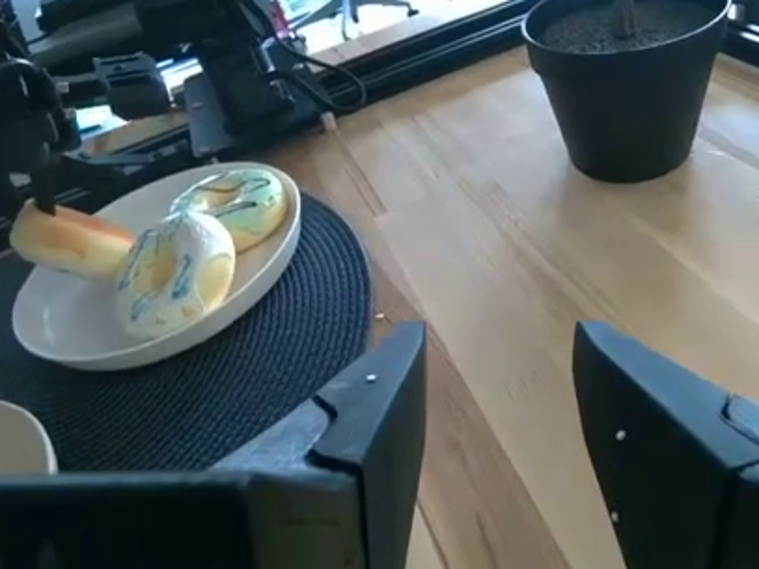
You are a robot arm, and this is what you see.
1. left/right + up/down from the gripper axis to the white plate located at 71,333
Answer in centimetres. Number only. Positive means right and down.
(-25.6, 13.6)
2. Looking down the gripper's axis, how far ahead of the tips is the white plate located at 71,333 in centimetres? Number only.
24.6
